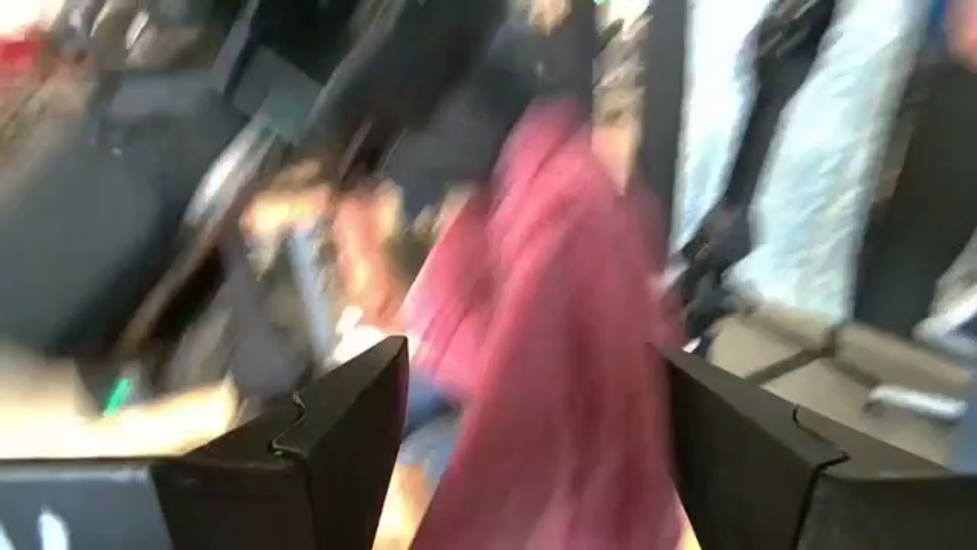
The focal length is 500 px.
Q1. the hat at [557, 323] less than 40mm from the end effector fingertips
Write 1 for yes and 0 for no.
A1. 1

